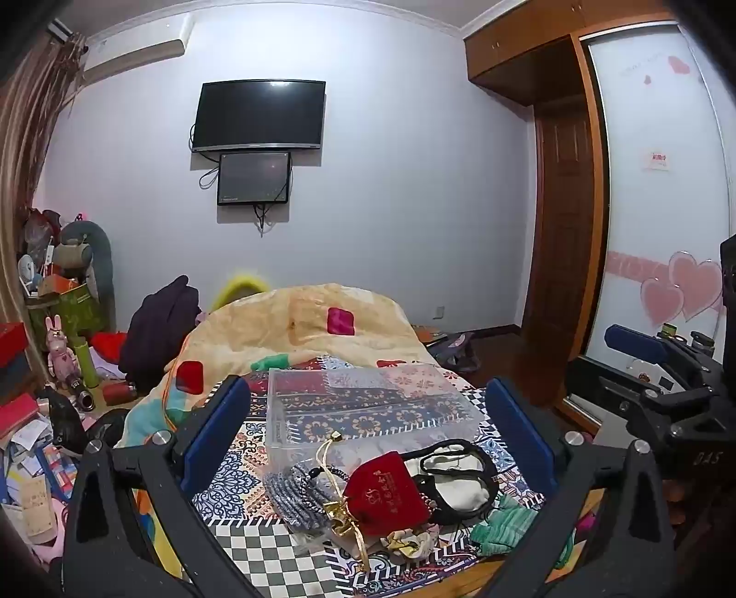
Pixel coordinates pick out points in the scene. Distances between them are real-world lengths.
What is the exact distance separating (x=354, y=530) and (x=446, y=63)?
2389 mm

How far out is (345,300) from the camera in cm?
89.9

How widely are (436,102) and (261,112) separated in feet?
3.76

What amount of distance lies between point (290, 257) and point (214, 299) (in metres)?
0.52

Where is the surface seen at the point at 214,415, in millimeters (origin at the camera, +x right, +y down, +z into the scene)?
(-52, 40, 80)

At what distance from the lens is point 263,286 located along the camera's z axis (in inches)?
60.24

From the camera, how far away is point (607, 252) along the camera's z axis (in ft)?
3.11

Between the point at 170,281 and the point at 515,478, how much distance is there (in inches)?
68.87

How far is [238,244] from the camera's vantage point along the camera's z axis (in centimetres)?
144.3

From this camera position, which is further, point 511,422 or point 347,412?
point 347,412

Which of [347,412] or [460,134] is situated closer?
[347,412]

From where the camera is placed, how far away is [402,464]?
229 mm

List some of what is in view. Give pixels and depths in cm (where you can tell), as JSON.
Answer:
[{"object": "dark garment", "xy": [161, 326], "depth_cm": 68.5}, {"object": "green striped cloth", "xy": [501, 524]}, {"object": "patterned bedspread", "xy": [257, 464], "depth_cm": 28.3}, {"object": "folded yellow quilt", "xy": [294, 331], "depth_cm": 78.0}, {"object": "clear plastic box", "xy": [368, 405]}, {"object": "red velvet pouch", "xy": [386, 490], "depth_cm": 20.2}]

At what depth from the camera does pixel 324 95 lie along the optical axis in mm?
1283

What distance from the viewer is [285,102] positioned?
123.2 centimetres

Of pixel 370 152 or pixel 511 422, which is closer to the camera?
pixel 511 422

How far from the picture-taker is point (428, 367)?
0.44m

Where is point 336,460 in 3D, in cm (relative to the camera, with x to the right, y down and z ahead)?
(-3.3, 17.2, 26.1)
